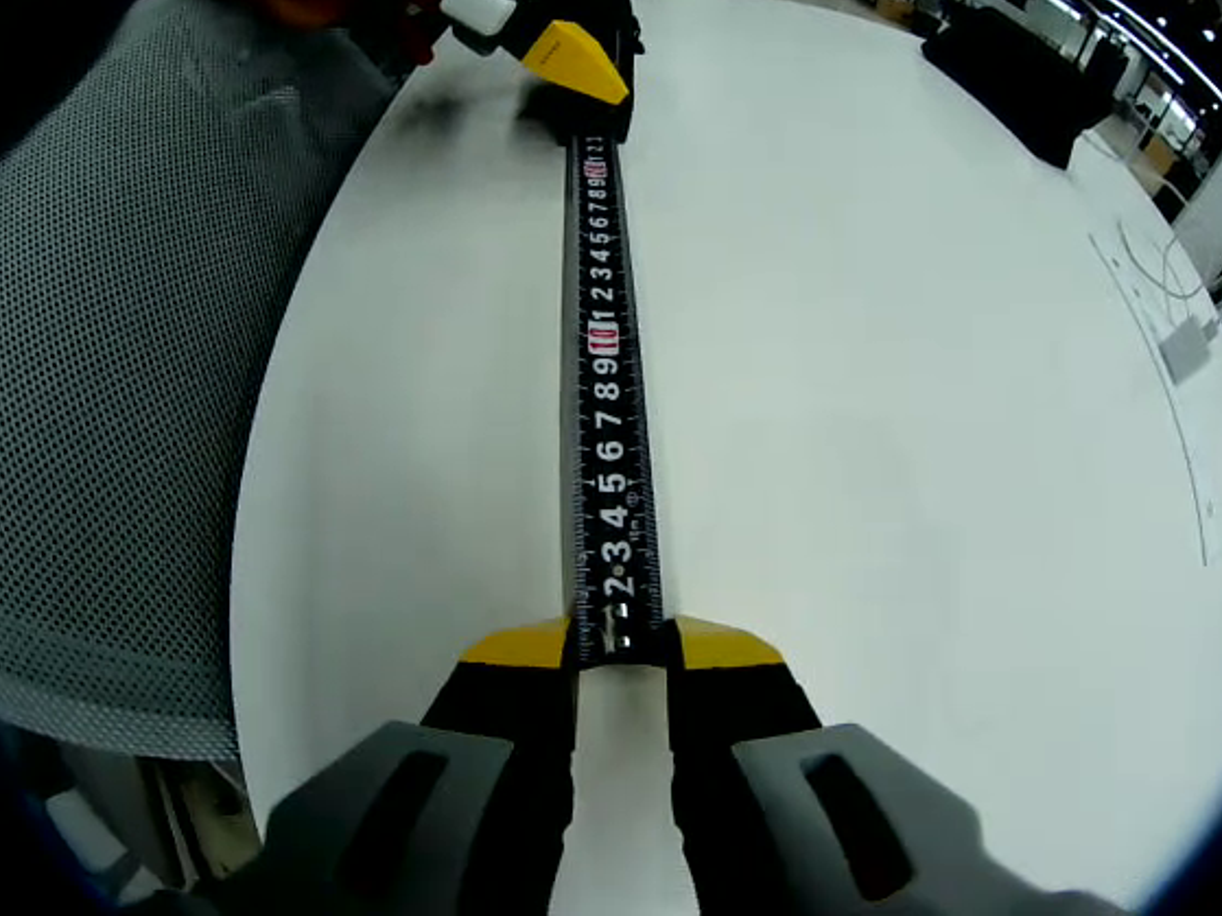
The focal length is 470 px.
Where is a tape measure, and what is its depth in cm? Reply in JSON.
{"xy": [613, 527], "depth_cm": 12.5}
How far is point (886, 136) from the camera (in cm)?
24.0
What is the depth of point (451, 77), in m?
0.282
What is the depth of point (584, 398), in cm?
14.5
